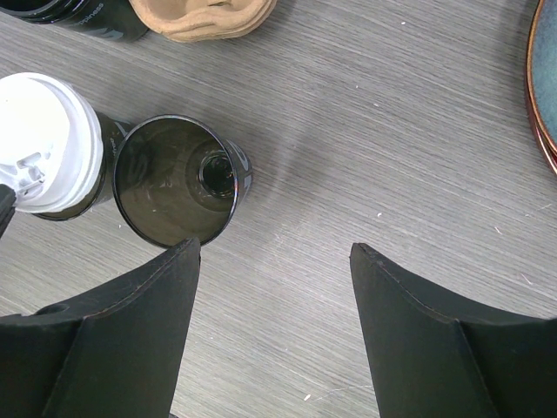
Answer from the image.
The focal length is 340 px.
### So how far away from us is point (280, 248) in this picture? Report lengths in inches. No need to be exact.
12 inches.

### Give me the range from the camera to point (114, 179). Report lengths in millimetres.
226 millimetres.

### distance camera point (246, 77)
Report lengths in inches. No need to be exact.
12 inches.

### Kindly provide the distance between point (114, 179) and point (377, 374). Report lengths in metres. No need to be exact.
0.20 metres.

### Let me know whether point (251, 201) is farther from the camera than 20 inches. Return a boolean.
False

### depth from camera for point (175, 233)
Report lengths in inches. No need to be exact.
10 inches.

